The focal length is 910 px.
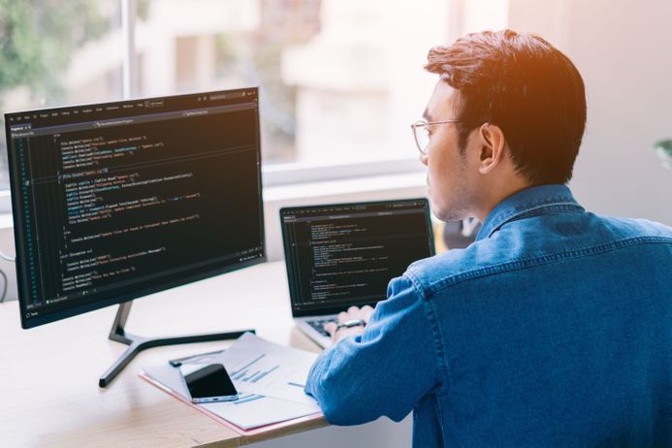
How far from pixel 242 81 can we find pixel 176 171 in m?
1.61

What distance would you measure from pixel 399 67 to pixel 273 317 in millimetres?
1440

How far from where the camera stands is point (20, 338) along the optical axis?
6.19ft

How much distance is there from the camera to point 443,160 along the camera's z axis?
4.92ft

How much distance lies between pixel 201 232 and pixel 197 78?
66.9 inches

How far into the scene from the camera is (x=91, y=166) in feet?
5.43

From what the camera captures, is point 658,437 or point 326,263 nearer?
point 658,437

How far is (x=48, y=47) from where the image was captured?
2.60 meters

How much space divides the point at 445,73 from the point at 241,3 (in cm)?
171

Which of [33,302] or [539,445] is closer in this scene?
[539,445]

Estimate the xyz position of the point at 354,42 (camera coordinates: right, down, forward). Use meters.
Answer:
(0.07, -0.70, 3.47)

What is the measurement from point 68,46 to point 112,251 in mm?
1155

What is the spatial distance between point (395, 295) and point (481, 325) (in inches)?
5.5

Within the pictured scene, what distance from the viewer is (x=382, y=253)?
6.64 feet

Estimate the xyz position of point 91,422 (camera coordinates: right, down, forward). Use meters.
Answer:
(-0.41, 0.34, 1.54)

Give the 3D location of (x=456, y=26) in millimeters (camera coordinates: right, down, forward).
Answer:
(390, -641, 2943)

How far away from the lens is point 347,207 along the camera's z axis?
6.59 feet

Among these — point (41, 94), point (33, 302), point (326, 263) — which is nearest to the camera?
point (33, 302)

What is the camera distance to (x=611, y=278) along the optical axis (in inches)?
52.2

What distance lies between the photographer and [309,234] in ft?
6.53

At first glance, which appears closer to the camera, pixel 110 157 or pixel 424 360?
pixel 424 360

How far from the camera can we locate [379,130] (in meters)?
3.32

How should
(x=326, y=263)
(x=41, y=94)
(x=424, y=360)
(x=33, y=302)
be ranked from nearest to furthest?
1. (x=424, y=360)
2. (x=33, y=302)
3. (x=326, y=263)
4. (x=41, y=94)
